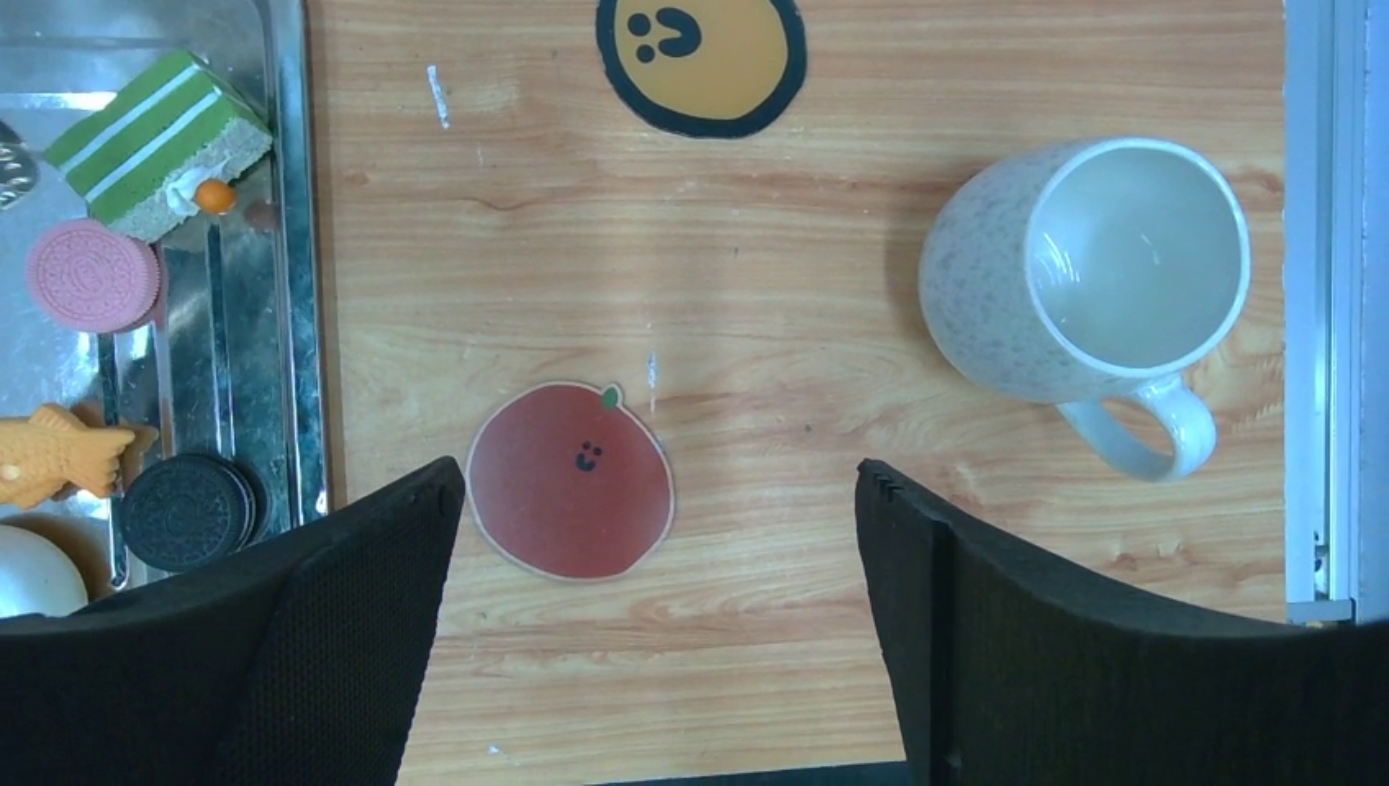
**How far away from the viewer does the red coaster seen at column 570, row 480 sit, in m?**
~0.297 metres

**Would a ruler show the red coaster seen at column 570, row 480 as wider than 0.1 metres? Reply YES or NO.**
NO

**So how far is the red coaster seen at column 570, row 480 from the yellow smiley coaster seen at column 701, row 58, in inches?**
~7.3 inches

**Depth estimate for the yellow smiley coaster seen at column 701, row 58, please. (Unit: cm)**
~29.6 centimetres

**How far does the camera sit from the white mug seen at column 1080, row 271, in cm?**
~29.5 centimetres

